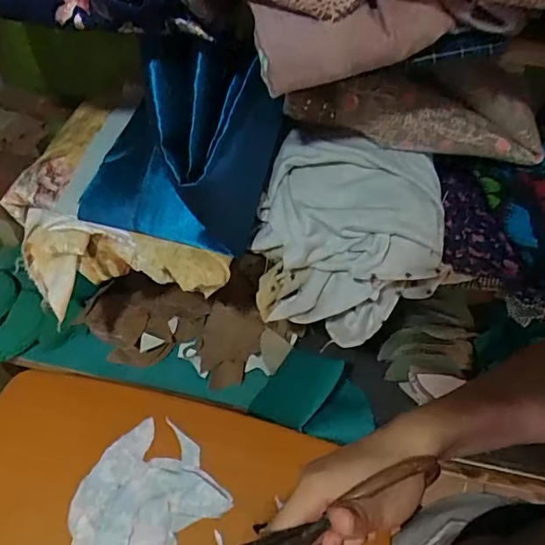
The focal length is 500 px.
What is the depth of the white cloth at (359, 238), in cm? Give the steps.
Edges: (346, 136), (346, 348)
Actual span ≈ 22.3 cm
Span in the image = 348 - 136 = 212 px
Distance from the camera = focal length × actual span / span in the image = 500 × 22.3 / 212 = 52.6 cm
